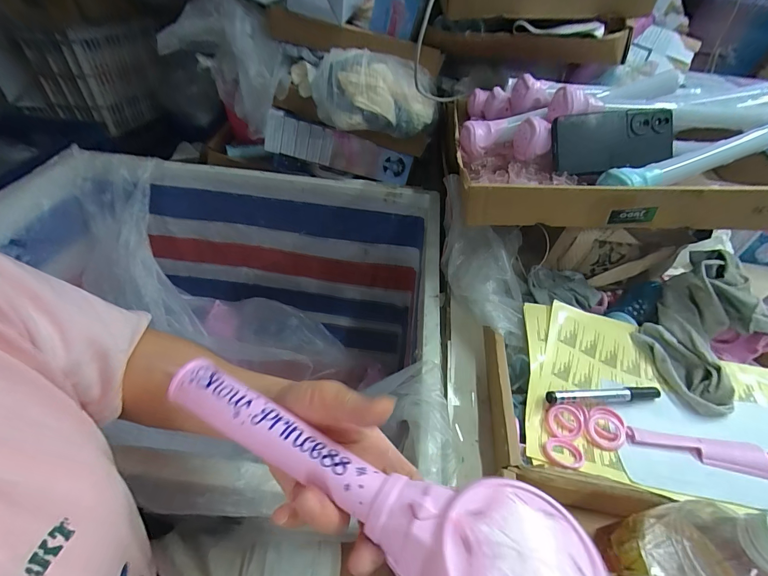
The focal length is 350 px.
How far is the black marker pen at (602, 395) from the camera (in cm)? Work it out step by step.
Edges: (545, 396), (660, 394)
Physical size across the view ≈ 13.4 cm
Size in pixels = sqrt((660 - 545)^2 + (396 - 394)^2) = 115 px
Depth = focal length * physical size / size in pixels = 350 * 13.4 / 115 = 40.8 cm
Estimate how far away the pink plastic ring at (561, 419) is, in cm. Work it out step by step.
Edges: (544, 422), (584, 422)
Physical size across the view ≈ 4.5 cm
Size in pixels = 584 - 544 = 40 px
Depth = focal length * physical size / size in pixels = 350 * 4.5 / 40 = 39.4 cm
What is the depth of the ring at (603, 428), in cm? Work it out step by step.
Edges: (606, 407), (607, 451)
Physical size across the view ≈ 4.9 cm
Size in pixels = sqrt((607 - 606)^2 + (451 - 407)^2) = 44 px
Depth = focal length * physical size / size in pixels = 350 * 4.9 / 44 = 39.0 cm
